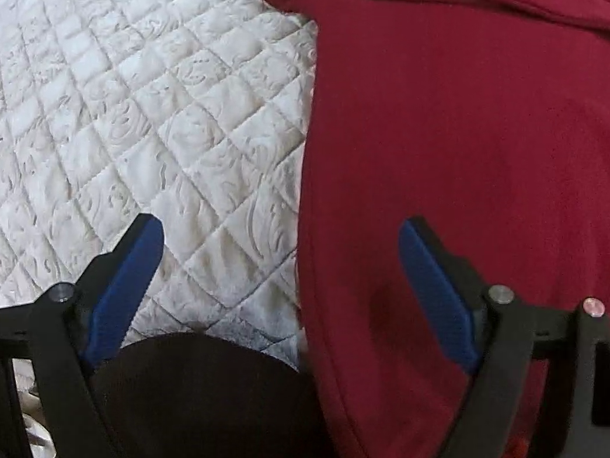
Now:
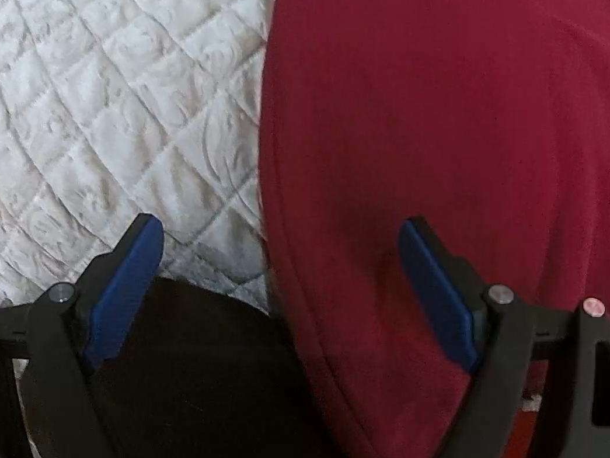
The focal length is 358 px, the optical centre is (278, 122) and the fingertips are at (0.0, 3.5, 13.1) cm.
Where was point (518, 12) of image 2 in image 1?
[532, 94]
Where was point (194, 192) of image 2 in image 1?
[240, 267]
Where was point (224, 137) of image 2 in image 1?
[268, 223]
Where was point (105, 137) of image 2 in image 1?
[163, 217]
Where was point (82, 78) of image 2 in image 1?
[140, 160]
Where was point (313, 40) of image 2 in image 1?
[345, 136]
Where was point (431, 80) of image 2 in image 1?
[447, 170]
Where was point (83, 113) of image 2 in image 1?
[142, 192]
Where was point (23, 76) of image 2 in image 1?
[82, 150]
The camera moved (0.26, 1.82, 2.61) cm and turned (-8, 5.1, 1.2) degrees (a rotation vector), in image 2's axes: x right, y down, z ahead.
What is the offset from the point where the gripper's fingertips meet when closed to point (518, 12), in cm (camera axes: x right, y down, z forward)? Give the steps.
In image 1: (532, 94)
Lens distortion: too large to triangulate
Depth by eye ~ 17.3 cm
Right of the camera ~ 14.5 cm
Down from the camera ~ -6.6 cm
From the fingertips = (right, down, depth) - fingertips = (14.5, -6.6, 17.3) - (0.0, 3.5, 13.1) = (14.5, -10.1, 4.2) cm
Would the fingertips close on that exact spot? no
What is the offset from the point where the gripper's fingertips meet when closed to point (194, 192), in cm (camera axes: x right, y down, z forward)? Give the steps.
In image 1: (240, 267)
Lens distortion: too large to triangulate
Depth by eye ~ 13.8 cm
Right of the camera ~ -3.4 cm
Down from the camera ~ 2.8 cm
From the fingertips = (right, down, depth) - fingertips = (-3.4, 2.8, 13.8) - (0.0, 3.5, 13.1) = (-3.4, -0.7, 0.7) cm
Would the fingertips close on that exact spot? maybe
